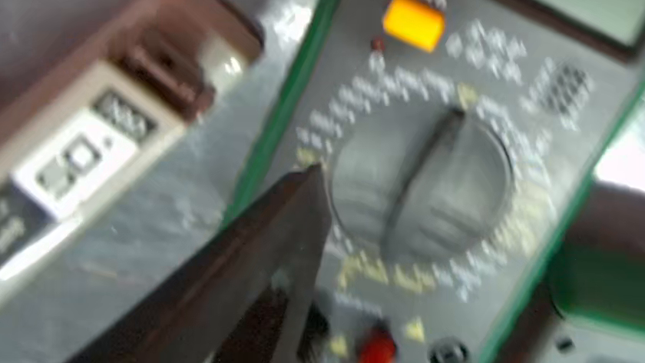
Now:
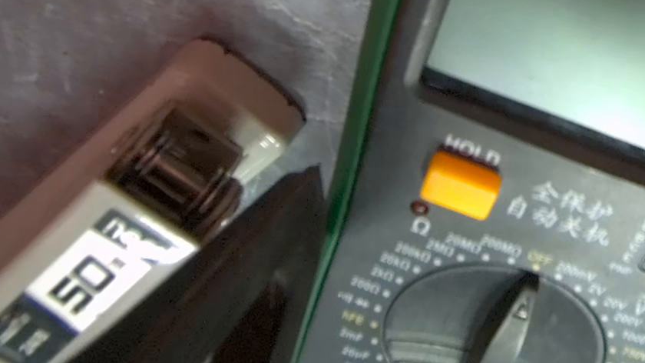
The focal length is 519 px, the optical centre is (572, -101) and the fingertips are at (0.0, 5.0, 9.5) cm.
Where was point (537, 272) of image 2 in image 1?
[463, 110]
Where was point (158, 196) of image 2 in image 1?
[149, 81]
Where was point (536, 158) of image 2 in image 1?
[471, 0]
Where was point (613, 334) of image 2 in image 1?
[518, 170]
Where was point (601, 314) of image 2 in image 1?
[511, 151]
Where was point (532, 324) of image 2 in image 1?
[455, 158]
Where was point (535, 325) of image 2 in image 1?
[457, 160]
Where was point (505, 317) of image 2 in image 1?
[432, 152]
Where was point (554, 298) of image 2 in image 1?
[475, 136]
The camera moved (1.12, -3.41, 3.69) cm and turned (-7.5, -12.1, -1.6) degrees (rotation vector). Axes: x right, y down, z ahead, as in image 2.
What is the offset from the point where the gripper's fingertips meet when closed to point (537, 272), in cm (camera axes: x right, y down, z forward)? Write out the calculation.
In image 1: (463, 110)
Lens distortion: small
Corrected for the turn = (463, 110) rotated by (7.5, 12.1, 1.6) degrees = (572, 29)
Parallax in y = 29 − 272 = -243 px
Pixels from centre = 29 − (-101) = 130 px
Depth = (focal length × move down − pixels from centre × move ahead) ÷ parallax = (519 × (-3.41) − 130 × 3.69) ÷ (-243) = (-1769.79 − 479.7) ÷ (-243) = -2249.49 ÷ (-243) = 9.3 cm
Right of the camera ≈ -0.6 cm
Down from the camera ≈ 6.2 cm
Offset = (right, down, depth) − fingertips = (-0.6, 6.2, 9.3) − (0.0, 5.0, 9.5) = (-0.6, 1.2, -0.2) cm
Would the fingertips close on that exact spot? yes
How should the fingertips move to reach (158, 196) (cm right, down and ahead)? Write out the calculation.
In image 1: (149, 81)
Lens distortion: small
Corrected for the turn = (149, 81) rotated by (7.5, 12.1, 1.6) degrees = (313, -19)
Parallax in y = -19 − 196 = -215 px
Pixels from centre = -19 − (-101) = 82 px
Depth = (focal length × move down − pixels from centre × move ahead) ÷ parallax = (519 × (-3.41) − 82 × 3.69) ÷ (-215) = (-1769.79 − 302.58) ÷ (-215) = -2072.37 ÷ (-215) = 9.6 cm
Right of the camera ≈ -7.7 cm
Down from the camera ≈ 5.2 cm
Offset = (right, down, depth) − fingertips = (-7.7, 5.2, 9.6) − (0.0, 5.0, 9.5) = (-7.7, 0.2, 0.1) cm
Would the fingertips close on that exact spot? no
